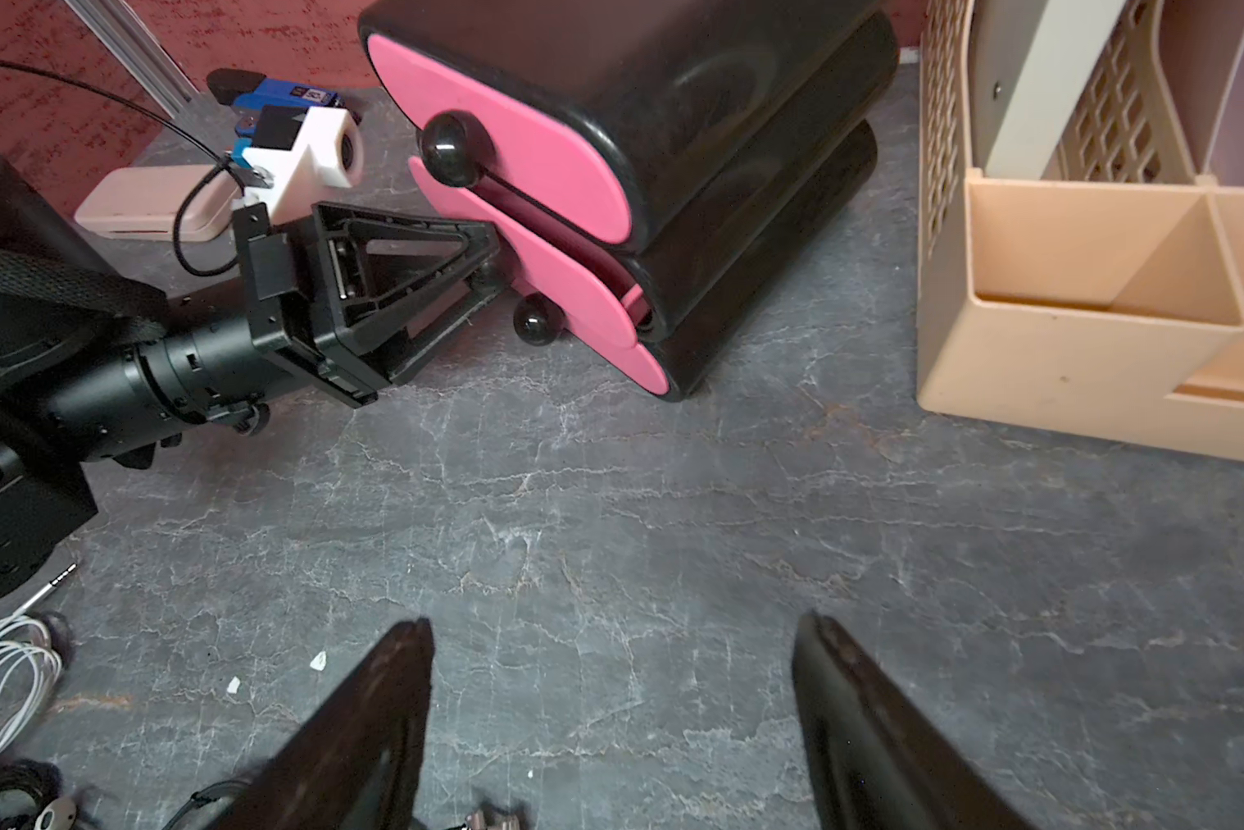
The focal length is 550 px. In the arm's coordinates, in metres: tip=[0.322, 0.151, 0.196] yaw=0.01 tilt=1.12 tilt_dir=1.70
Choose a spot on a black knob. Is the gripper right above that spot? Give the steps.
Black knob: at (453, 138)
Where the gripper would land: (703, 732)
Gap right in the picture ≈ -0.070 m
Gap up in the picture ≈ 0.181 m
Picture right, in the arm's axes = (cos(yaw), sin(yaw)) = (cos(0.01), sin(0.01)) = (1.000, 0.010)
Picture up, in the arm's axes = (-sin(yaw), cos(yaw)) = (-0.010, 1.000)
Move = gap right * picture right + gap up * picture up = -0.070 * (1.000, 0.010) + 0.181 * (-0.010, 1.000) = (-0.072, 0.180) m
Goal = tip + move = (0.322, 0.151) + (-0.072, 0.180) = (0.250, 0.331) m
Length of the move = sqrt((-0.072)^2 + 0.180^2) = 0.194 m
Lined up (within 0.02 m)? 0.194 >= 0.02, so no
